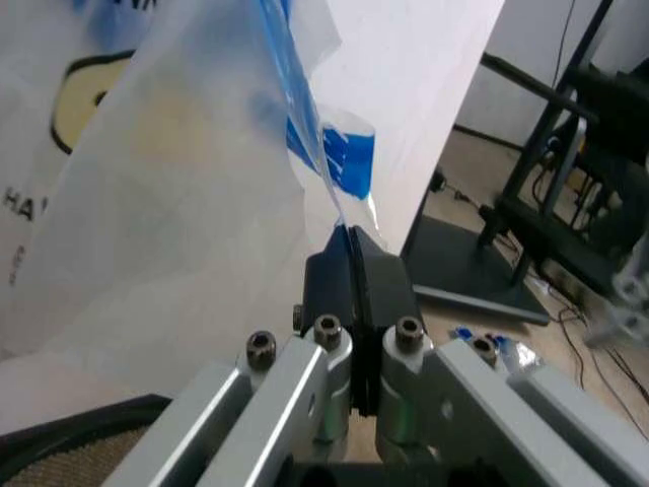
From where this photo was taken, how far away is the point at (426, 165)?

0.63 m

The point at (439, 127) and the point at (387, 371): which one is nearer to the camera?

the point at (387, 371)

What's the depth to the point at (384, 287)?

0.11 m

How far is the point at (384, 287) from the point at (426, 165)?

0.56 m

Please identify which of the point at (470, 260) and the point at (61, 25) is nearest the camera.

the point at (61, 25)

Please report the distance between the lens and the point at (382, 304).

0.10 m

